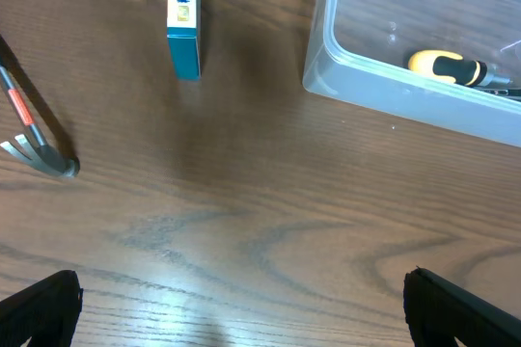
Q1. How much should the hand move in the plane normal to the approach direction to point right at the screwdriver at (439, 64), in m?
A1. Go 0.177 metres right and 0.036 metres up.

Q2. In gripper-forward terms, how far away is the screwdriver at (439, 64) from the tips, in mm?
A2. About 236 millimetres, forward only.

